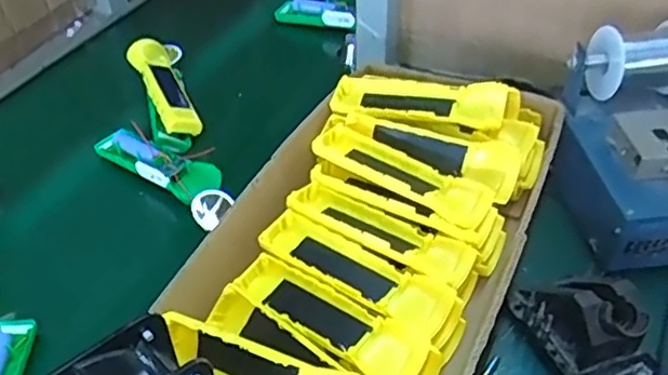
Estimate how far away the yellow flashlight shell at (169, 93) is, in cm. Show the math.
Opposite edges: (140, 38), (195, 137)
True span ≈ 13.5 cm
Span in the image = √((195 - 140)² + (137 - 38)²) = 113 px
Focal length ≈ 650 px
Distance from the camera = focal length · true span / span in the image = 650 · 13.5 / 113 = 77.7 cm
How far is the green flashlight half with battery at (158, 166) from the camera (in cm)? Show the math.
Opposite edges: (99, 141), (218, 189)
True span ≈ 13.8 cm
Span in the image = √((218 - 99)² + (189 - 141)²) = 128 px
Distance from the camera = focal length · true span / span in the image = 650 · 13.8 / 128 = 70.1 cm
